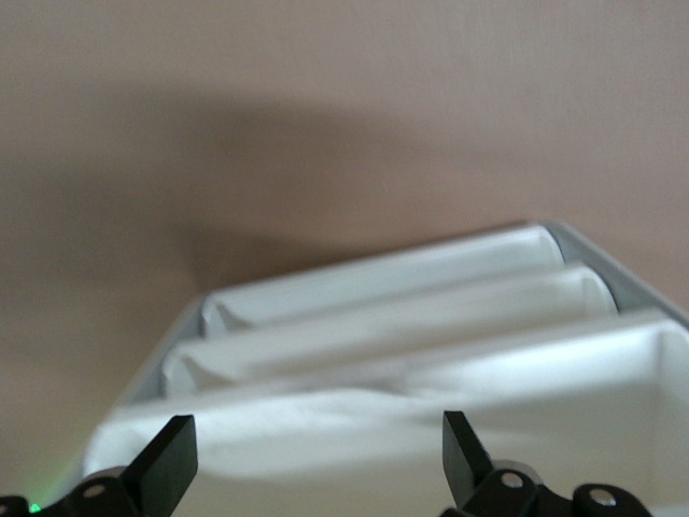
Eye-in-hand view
Query: Point to any drawer, then give the depth in cm. It may not be in the frame, in which case answer "n/a".
Result: (432, 415), 18.0 centimeters
Query: how far away is the point at (65, 354) from the camera in this shot
Result: 36.3 centimeters
